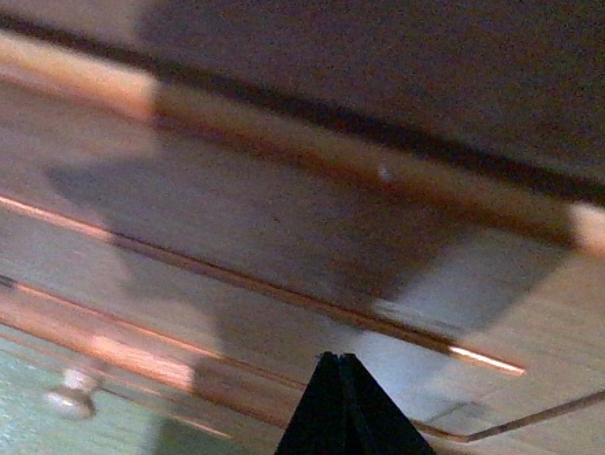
- Looking at this photo, what's the depth of pixel (x=586, y=309)? Tell me briefly.
- It's roughly 6.7 centimetres from the lens.
- Looking at this photo, what's the depth of pixel (x=74, y=15)? Tell me briefly.
- It's roughly 6.7 centimetres from the lens.
- Looking at this photo, what's the depth of pixel (x=481, y=425)? Tell me briefly.
- It's roughly 12.3 centimetres from the lens.
